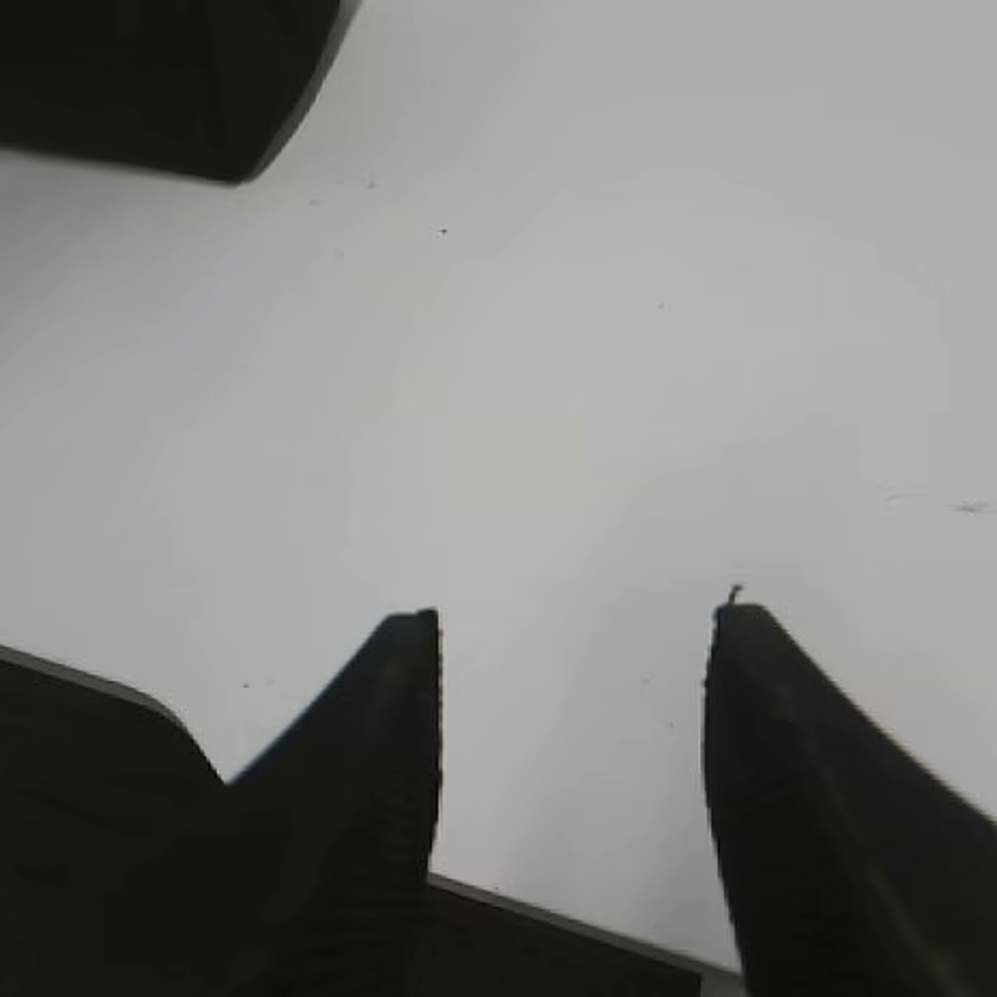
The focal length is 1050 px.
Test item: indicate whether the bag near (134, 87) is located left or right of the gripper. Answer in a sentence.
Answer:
The side of the gripper that the bag near (134, 87) is on is the left.
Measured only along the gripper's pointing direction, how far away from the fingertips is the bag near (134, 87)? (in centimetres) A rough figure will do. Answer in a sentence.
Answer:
The axial distance from the jaws to the bag near (134, 87) is 35 cm.
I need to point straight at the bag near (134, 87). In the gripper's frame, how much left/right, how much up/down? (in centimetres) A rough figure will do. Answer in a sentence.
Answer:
The alignment correction needed for the bag near (134, 87) in gripper coordinates is 17 cm to the left and 4 cm up.
